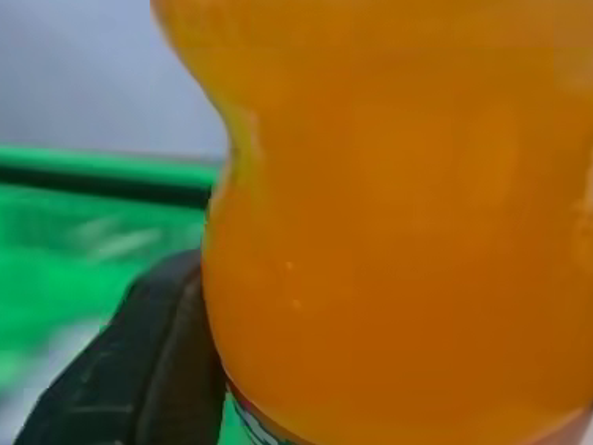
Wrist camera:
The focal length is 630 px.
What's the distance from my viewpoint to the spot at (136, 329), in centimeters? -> 7.3 centimeters
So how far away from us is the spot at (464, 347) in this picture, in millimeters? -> 63 millimeters
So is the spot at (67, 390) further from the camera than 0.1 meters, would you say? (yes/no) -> no
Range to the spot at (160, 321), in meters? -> 0.073 meters
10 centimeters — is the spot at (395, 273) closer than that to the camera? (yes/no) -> yes
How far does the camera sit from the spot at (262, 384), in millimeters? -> 72 millimeters
